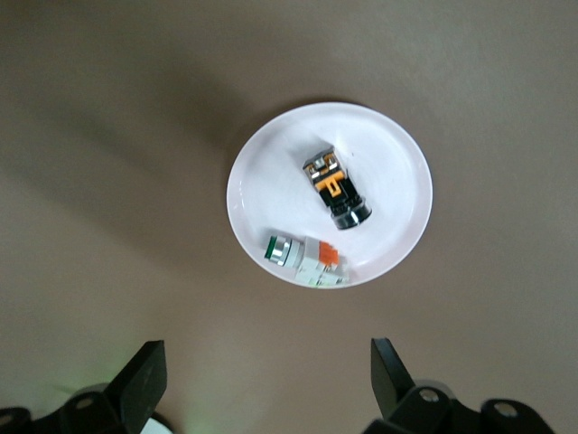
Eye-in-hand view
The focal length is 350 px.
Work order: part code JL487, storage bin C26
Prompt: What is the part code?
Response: The part code is JL487.

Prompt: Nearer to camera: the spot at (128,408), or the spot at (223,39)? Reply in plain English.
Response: The spot at (128,408) is in front.

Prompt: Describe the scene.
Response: A round white plate sits on a plain brownish-grey surface, holding two small parts that look like connectors. One is black with orange and silver areas, and the other is white with orange, silver and green areas. Two black gripper fingers reach in from the bottom of the view.

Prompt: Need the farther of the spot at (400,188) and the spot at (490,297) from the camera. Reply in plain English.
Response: the spot at (490,297)

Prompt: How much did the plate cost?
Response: Can't tell from the photo.

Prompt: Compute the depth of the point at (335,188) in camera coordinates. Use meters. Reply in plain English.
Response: I'd say 0.287 m.

